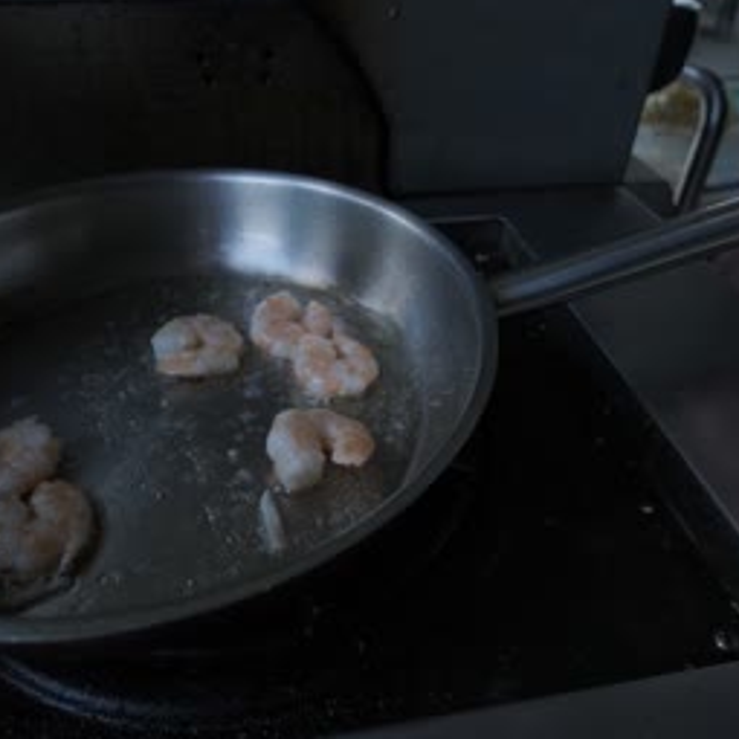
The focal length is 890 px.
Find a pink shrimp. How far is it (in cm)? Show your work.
Pixel: (311, 444)
Edge pixels: (268, 453), (369, 433)
Size in pixels = sqrt((369 - 268)^2 + (453 - 433)^2) = 103 px
Real size: about 4.0 cm
Depth = focal length * real size / size in pixels = 890 * 4.0 / 103 = 34.6 cm
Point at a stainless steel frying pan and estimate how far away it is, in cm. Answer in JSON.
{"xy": [105, 398], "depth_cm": 37.8}
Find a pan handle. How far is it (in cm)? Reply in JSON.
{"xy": [644, 253], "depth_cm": 33.8}
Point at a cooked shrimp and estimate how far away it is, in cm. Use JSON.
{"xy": [33, 531], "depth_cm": 31.1}
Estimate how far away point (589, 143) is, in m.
0.494
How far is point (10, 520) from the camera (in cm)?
31.4
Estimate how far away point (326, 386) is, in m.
0.382
